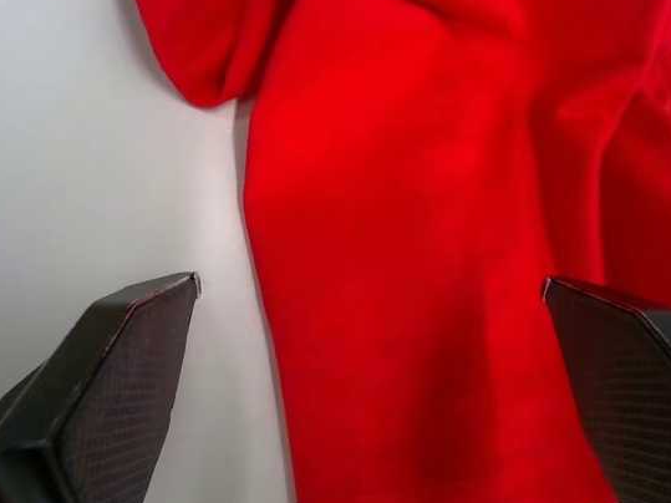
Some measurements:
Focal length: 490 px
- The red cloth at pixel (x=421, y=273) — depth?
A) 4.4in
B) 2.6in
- A
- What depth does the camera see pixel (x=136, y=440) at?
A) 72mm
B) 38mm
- A
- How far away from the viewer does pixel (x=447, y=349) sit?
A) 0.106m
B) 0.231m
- A
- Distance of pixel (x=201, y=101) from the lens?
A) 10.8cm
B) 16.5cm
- A
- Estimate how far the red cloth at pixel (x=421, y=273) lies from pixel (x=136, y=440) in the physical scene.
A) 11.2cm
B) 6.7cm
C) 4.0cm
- B
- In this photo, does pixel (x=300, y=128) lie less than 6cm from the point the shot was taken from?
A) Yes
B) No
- B
